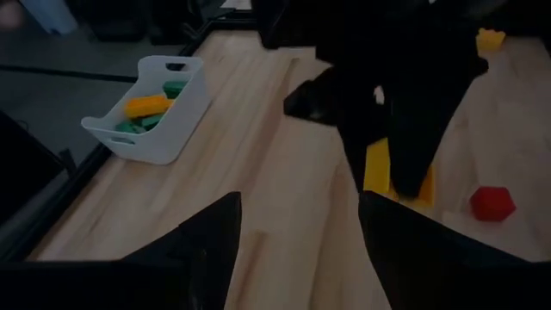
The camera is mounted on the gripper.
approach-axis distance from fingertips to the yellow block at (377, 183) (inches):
1.4
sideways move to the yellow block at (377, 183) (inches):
1.7 to the right
